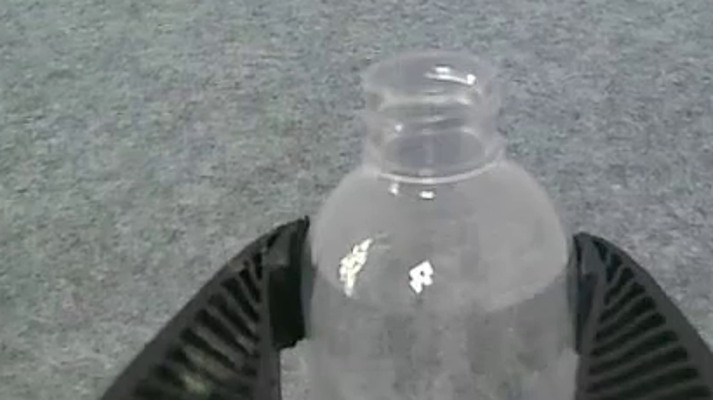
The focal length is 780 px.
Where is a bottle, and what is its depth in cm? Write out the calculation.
Location: (440, 273)
Edge pixels: (305, 280), (573, 280)
Span in the image = 573 - 305 = 268 px
Real span ≈ 4.1 cm
Depth = focal length × real span / span in the image = 780 × 4.1 / 268 = 11.9 cm
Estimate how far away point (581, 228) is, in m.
0.29
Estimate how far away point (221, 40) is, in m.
0.38
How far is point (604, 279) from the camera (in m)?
0.12
